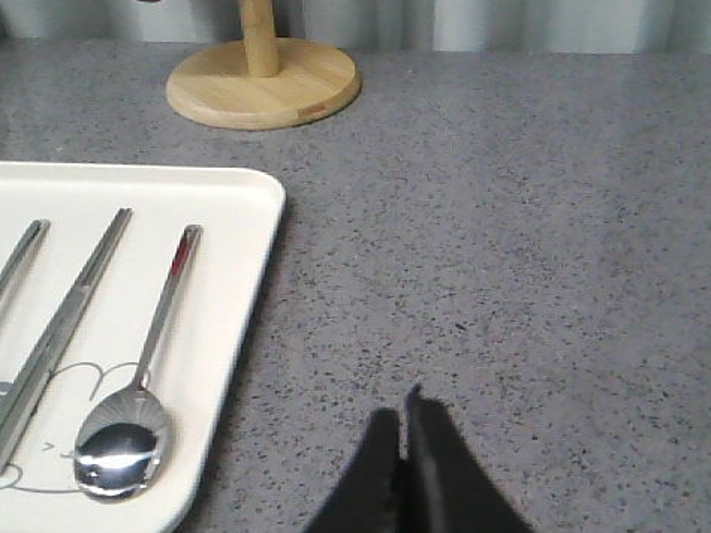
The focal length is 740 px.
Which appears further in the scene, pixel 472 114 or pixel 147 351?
pixel 472 114

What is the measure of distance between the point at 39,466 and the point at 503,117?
38.0 cm

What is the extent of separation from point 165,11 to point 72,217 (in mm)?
286

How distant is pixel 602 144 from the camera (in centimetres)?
50.3

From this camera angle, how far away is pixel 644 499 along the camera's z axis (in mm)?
286

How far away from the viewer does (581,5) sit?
23.93 inches

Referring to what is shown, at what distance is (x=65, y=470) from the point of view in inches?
12.18

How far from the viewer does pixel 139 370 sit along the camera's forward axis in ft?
1.114

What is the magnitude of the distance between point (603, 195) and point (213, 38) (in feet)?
1.275

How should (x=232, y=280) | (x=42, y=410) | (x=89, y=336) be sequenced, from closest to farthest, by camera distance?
1. (x=42, y=410)
2. (x=89, y=336)
3. (x=232, y=280)

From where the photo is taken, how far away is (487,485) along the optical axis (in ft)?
0.285

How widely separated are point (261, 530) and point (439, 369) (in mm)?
109

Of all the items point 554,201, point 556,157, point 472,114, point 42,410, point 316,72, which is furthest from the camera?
point 316,72

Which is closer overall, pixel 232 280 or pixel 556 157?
pixel 232 280

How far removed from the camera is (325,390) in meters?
0.337

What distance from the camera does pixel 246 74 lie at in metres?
0.582

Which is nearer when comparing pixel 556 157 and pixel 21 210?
pixel 21 210

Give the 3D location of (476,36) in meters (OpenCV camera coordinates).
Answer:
(0.104, -0.198, 0.629)

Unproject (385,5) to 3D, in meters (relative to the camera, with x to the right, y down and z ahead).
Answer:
(0.026, -0.224, 0.632)

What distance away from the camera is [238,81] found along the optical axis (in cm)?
57.0

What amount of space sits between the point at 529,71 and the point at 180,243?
0.336m

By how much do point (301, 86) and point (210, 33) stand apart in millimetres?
154

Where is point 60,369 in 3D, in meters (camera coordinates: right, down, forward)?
(-0.137, 0.048, 0.355)
